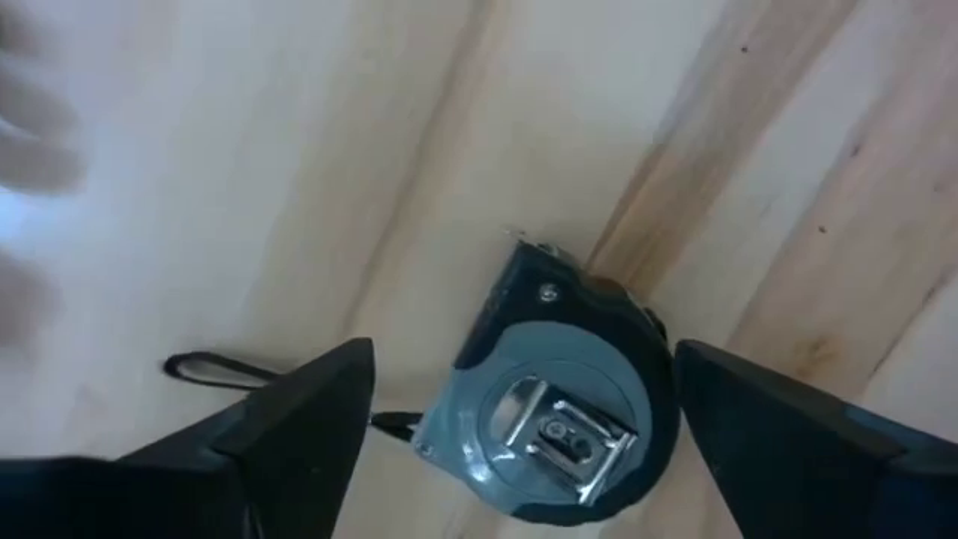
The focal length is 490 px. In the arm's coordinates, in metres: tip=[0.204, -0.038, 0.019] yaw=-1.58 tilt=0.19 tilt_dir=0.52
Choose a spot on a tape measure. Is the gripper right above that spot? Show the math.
Tape measure: at (553, 403)
Going straight down, the gripper lands at: (528, 352)
Gap right in the image: about 0.006 m
Gap up in the image: about -0.012 m
Image right, in the arm's axes = (cos(yaw), sin(yaw)) = (cos(-1.58), sin(-1.58)) = (-0.009, -1.000)
Image up, in the arm's axes = (-sin(yaw), cos(yaw)) = (1.000, -0.009)
Move = gap right * image right + gap up * image up = 0.006 * (-0.009, -1.000) + (-0.012) * (1.000, -0.009) = (-0.012, -0.006) m
New position = tip + move = (0.204, -0.038) + (-0.012, -0.006) = (0.192, -0.044) m
Distance to move = sqrt((-0.012)^2 + (-0.006)^2) = 0.013 m
Lined up (within 0.02 m)? 0.013 < 0.02, so yes
